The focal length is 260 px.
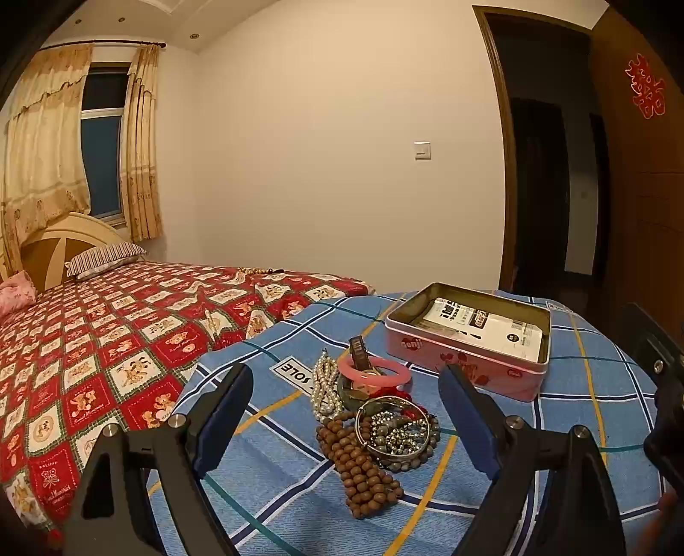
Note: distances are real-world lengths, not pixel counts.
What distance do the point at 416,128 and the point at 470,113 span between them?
316mm

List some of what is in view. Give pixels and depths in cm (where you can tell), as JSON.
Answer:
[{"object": "blue plaid cloth", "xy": [277, 492], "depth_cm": 14.0}, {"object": "red patterned cover", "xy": [107, 342]}, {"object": "brown wooden bead bracelet", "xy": [361, 471]}, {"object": "pink bangle", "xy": [374, 373]}, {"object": "watch", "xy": [358, 353], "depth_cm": 27.1}, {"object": "pearl strand", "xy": [325, 388]}]

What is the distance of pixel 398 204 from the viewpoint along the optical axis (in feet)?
4.42

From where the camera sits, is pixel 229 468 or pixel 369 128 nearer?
pixel 229 468

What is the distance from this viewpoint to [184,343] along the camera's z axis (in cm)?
34.8

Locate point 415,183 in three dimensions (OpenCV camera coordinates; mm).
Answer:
(373, -588, 1266)

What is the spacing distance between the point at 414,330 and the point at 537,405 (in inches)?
6.47

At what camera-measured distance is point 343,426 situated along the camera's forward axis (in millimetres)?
195

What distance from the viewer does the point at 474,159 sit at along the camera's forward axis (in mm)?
1087

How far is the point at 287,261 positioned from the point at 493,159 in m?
1.45

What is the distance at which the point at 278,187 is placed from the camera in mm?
1617

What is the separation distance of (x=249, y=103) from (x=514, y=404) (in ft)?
7.08

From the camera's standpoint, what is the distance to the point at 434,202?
1264 mm

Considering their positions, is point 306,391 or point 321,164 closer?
point 306,391

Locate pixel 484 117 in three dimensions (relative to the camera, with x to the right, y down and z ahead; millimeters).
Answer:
(712, -902, 968)

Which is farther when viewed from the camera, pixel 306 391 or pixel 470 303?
pixel 470 303

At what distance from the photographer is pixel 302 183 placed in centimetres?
153.5

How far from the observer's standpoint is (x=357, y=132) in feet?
4.21
